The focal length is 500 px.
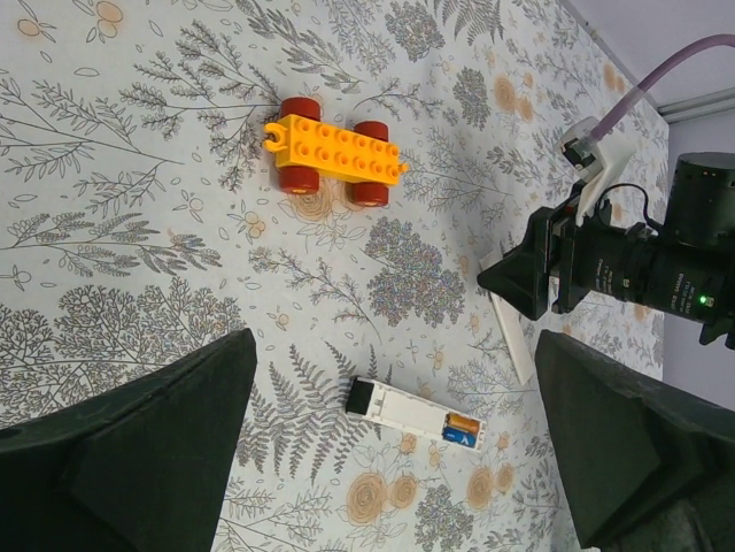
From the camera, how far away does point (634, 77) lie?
0.810 meters

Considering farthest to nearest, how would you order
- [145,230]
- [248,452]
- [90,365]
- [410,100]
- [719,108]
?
[719,108], [410,100], [248,452], [145,230], [90,365]

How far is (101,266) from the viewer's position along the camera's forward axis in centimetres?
27.9

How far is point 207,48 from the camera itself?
1.057ft

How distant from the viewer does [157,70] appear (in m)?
0.303

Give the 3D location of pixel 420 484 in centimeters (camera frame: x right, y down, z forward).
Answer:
(4.7, 18.2, 42.5)

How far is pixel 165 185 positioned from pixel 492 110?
1.151ft

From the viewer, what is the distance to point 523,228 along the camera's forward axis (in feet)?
1.783

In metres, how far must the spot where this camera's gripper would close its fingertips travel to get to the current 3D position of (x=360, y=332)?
0.242

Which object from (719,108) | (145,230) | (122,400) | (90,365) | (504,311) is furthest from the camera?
(719,108)

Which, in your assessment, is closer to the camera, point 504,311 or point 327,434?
point 327,434

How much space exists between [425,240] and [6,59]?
0.304 m

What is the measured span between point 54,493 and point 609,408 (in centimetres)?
9.5

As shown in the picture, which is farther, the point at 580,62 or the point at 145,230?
the point at 580,62

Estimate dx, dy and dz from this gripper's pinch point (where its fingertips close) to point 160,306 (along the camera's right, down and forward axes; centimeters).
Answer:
(-12.9, -0.2, 14.8)

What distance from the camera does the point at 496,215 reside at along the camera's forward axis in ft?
1.683

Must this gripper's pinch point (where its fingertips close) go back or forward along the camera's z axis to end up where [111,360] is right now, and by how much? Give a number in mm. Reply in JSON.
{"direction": "forward", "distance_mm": 131}

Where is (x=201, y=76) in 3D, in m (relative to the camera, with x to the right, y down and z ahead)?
(-0.104, -0.125, 0.319)

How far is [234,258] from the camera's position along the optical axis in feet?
1.073

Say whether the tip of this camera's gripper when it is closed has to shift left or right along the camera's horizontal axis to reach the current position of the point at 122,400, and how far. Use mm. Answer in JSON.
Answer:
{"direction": "left", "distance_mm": 54}

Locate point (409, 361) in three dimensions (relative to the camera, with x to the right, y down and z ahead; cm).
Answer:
(3.7, 7.3, 42.2)

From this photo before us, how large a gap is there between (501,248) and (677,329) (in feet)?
1.667

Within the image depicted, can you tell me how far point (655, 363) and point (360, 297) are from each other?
2.084ft

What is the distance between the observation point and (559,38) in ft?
2.030

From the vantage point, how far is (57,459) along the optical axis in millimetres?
67

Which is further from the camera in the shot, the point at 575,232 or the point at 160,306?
the point at 575,232

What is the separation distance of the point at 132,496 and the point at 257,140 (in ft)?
0.948
